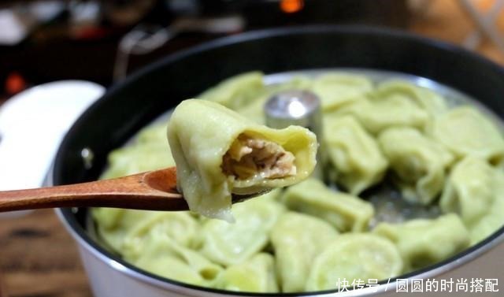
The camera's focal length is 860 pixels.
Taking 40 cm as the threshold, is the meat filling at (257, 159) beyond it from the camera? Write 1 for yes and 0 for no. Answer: 0
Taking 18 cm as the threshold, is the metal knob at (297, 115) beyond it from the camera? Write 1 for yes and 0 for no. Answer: 1
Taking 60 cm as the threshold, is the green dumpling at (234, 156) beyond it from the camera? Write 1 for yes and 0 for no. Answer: 0
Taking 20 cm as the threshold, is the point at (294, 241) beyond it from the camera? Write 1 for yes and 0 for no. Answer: 1
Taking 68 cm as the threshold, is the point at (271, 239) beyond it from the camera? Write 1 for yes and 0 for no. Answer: 0
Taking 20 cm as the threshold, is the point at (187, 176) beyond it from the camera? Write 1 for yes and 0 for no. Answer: 1
